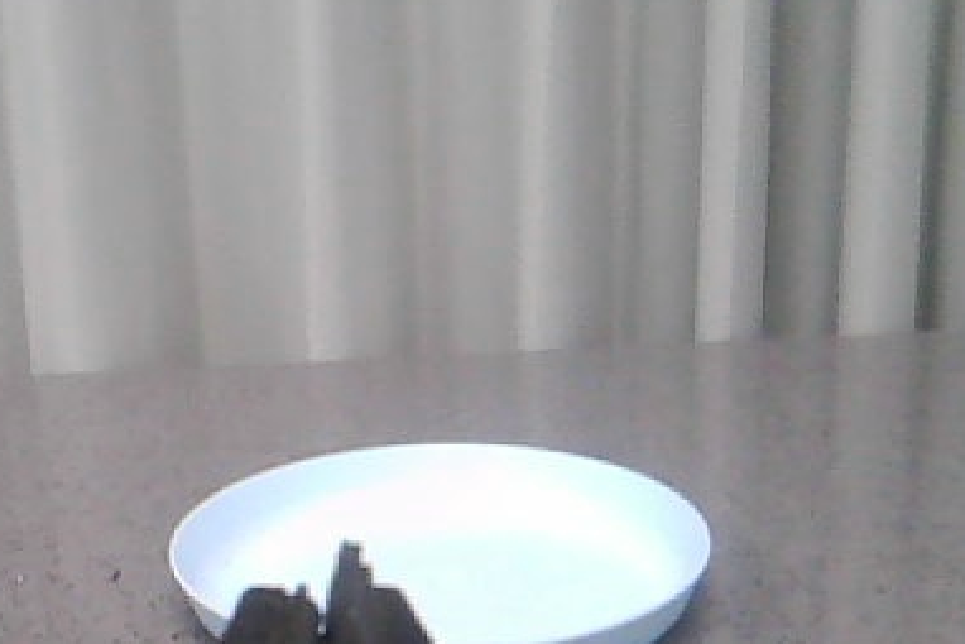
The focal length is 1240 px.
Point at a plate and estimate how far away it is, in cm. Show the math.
Pixel: (546, 564)
Edges: (173, 569), (703, 569)
Size in the image = 703 - 173 = 530 px
Real size ≈ 17.4 cm
Depth = focal length · real size / size in the image = 1240 · 17.4 / 530 = 40.7 cm
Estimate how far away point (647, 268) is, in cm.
76.5
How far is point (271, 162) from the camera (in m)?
0.743
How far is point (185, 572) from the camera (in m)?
0.419
